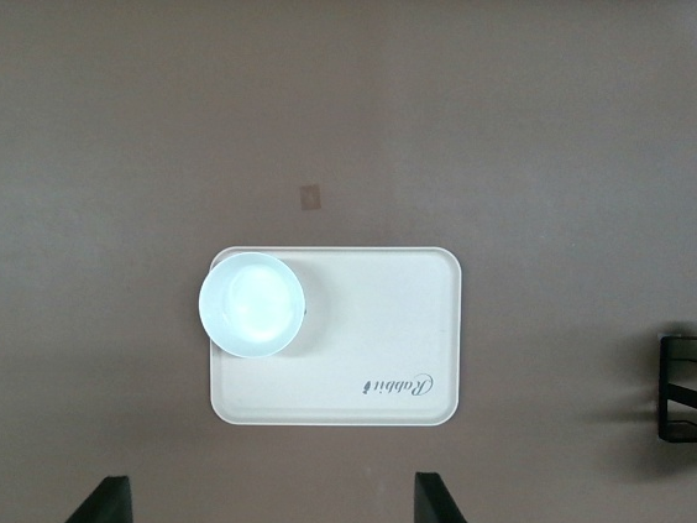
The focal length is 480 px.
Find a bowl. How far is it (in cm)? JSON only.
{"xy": [250, 293], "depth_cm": 57.4}
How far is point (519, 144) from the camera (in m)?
0.57
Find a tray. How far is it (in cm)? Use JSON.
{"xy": [371, 359], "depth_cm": 59.3}
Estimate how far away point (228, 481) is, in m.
0.61
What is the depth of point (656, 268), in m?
0.58
